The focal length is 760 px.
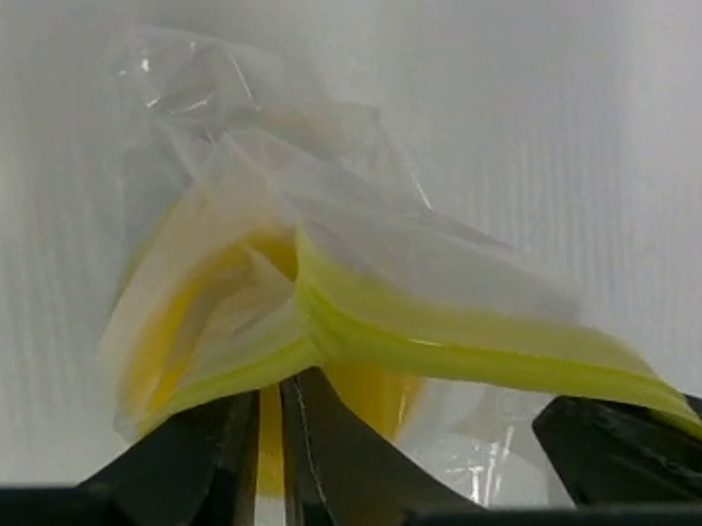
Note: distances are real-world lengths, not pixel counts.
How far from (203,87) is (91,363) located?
3.04 inches

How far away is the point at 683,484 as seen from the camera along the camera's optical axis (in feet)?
0.346

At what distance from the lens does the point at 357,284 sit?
123 mm

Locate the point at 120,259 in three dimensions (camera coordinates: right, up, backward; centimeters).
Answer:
(-6.0, 0.1, -18.9)

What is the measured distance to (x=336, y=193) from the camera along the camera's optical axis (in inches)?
8.11

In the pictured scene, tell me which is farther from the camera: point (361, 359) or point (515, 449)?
point (515, 449)

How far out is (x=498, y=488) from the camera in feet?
0.787

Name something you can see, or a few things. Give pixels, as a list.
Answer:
- clear crinkly zip-top bag [407, 268]

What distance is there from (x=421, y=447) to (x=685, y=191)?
0.382 feet

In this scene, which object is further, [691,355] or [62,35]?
[691,355]

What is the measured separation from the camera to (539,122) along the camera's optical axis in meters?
0.227

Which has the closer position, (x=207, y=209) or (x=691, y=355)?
(x=207, y=209)

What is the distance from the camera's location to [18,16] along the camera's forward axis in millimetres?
172

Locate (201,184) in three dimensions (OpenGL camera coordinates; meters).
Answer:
(-0.039, 0.020, -0.191)

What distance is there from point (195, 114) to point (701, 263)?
17.0cm

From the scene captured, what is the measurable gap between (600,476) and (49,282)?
134 millimetres

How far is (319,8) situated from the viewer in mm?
199

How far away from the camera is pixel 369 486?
79 millimetres
